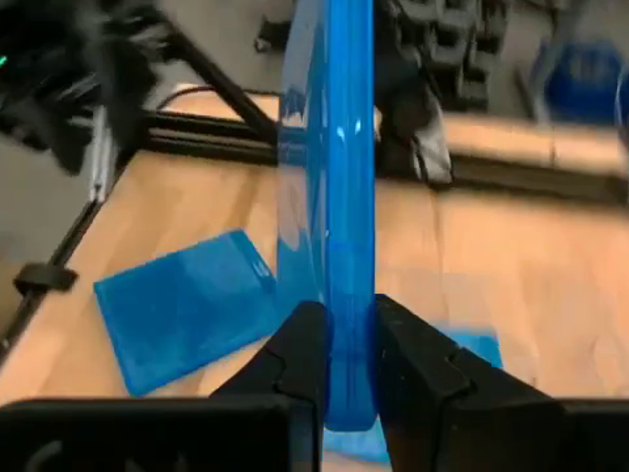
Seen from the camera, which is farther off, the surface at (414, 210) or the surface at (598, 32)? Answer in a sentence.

Of the surface at (414, 210) and the surface at (598, 32), the one farther from the camera is the surface at (598, 32).

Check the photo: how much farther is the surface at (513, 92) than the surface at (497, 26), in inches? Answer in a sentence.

The depth of the surface at (513, 92) exceeds that of the surface at (497, 26) by 15.2 inches.

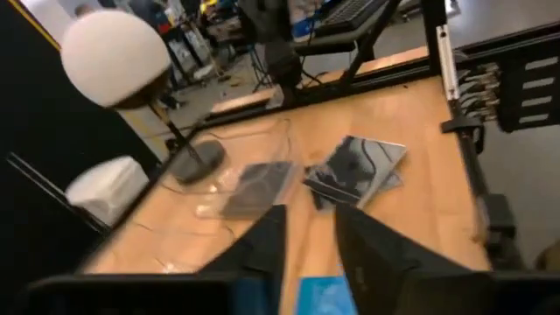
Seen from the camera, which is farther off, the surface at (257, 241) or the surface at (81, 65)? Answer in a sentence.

Of the surface at (257, 241) and the surface at (81, 65), the one farther from the camera is the surface at (81, 65).

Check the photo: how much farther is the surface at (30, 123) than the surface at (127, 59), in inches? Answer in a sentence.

The depth of the surface at (30, 123) exceeds that of the surface at (127, 59) by 48.9 inches.

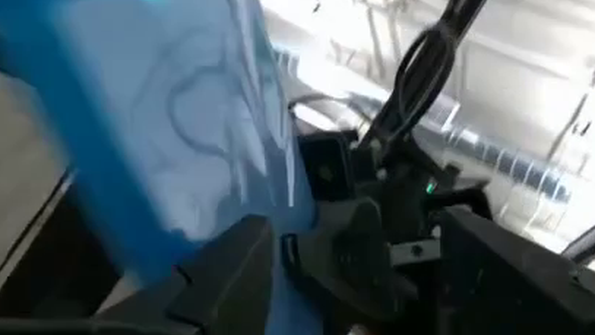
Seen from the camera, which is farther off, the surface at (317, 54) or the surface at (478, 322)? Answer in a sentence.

Of the surface at (317, 54) and the surface at (478, 322), the one farther from the camera is the surface at (317, 54).

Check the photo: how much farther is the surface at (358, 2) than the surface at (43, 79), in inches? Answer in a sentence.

The depth of the surface at (358, 2) exceeds that of the surface at (43, 79) by 136.3 inches.

